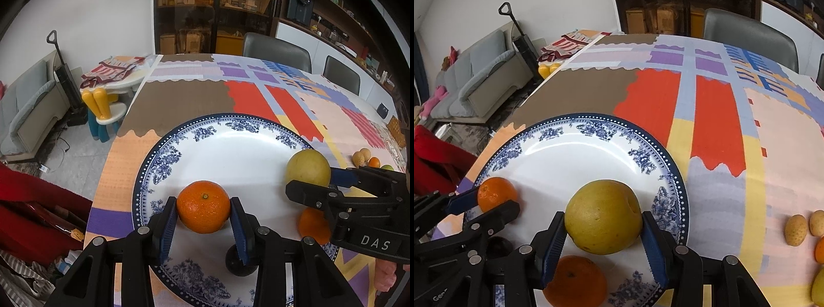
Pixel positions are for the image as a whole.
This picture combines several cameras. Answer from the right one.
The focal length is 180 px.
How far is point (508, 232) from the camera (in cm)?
14.3
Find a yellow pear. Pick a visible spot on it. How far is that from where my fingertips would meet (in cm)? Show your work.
Where the fingertips would meet: at (604, 217), depth ≈ 12.9 cm
Yellow pear: at (603, 217), depth ≈ 9.3 cm
Forward = object depth - fingertip depth = 9.3 - 12.9 = -3.6 cm
Right of the fingertips ≈ -0.1 cm
Down from the fingertips ≈ -1.0 cm
Distance = √(forward² + right² + down²) = √((-3.6)² + (-0.1)² + (-1.0)²) = 3.7 cm
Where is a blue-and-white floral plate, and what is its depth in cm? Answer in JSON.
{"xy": [571, 153], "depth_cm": 17.8}
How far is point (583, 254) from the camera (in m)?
0.122
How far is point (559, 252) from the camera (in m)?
0.093
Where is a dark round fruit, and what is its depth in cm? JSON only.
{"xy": [499, 247], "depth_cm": 11.8}
